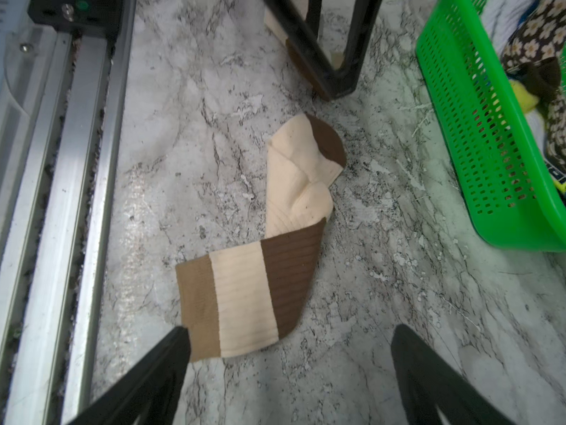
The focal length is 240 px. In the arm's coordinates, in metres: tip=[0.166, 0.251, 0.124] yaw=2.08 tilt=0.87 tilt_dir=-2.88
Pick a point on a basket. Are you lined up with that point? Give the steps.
Basket: at (521, 217)
Spot straight below the gripper: (256, 323)
Gap right in the image ≈ 0.241 m
Gap up in the image ≈ 0.087 m
Image right, in the arm's axes = (cos(yaw), sin(yaw)) = (cos(2.08), sin(2.08)) = (-0.487, 0.873)
Image up, in the arm's axes = (-sin(yaw), cos(yaw)) = (-0.873, -0.487)
Move = gap right × image right + gap up × image up = 0.241 × (-0.487, 0.873) + 0.087 × (-0.873, -0.487) = (-0.193, 0.168) m
Goal = tip + move = (0.166, 0.251) + (-0.193, 0.168) = (-0.027, 0.419) m
Distance to move = √((-0.193)² + 0.168²) = 0.256 m
Lined up (within 0.02 m)? 0.256 ≥ 0.02, so no
